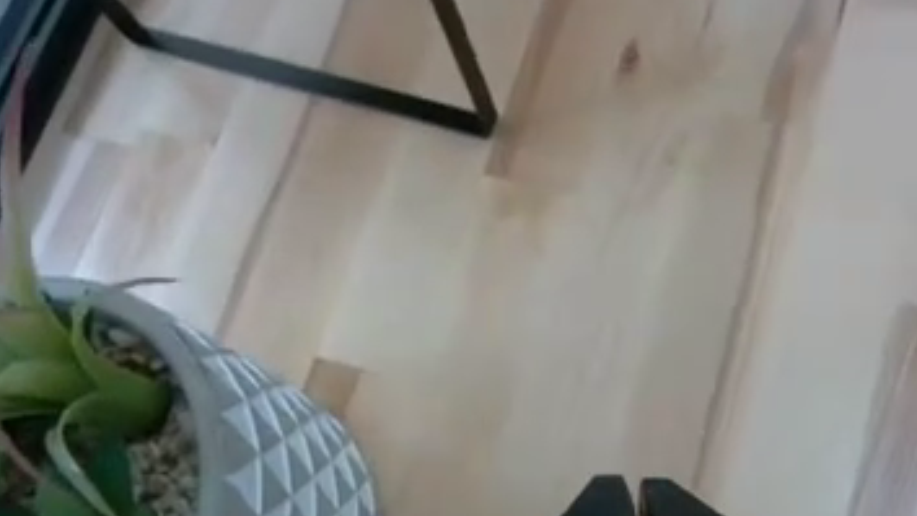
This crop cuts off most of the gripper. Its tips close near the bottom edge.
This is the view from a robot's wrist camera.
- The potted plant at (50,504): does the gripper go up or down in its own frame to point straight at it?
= down
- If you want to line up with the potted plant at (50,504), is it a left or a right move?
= left
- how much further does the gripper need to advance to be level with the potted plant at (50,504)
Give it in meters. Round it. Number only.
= 0.07
